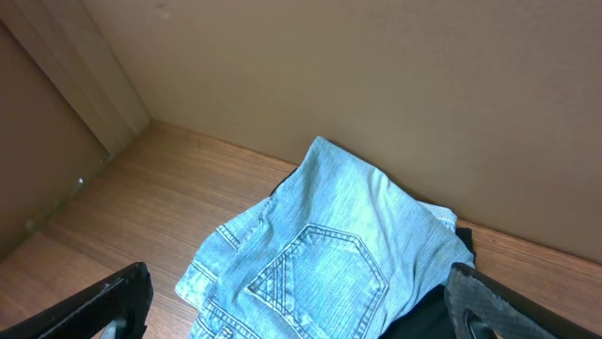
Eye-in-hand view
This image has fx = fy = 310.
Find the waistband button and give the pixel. I don't see the waistband button anywhere in the frame.
How long would a straight line from the denim shorts at (320, 250) to the point at (534, 153) be in cm? Round it. ~25 centimeters
Tell me the distance from the viewpoint to the point at (510, 151). (Unit: cm) Round it. Looks like 31 centimeters.
Tell which is farther away: the point at (62, 79) or the point at (419, 229). My answer is the point at (62, 79).
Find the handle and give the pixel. I can't spot any handle.
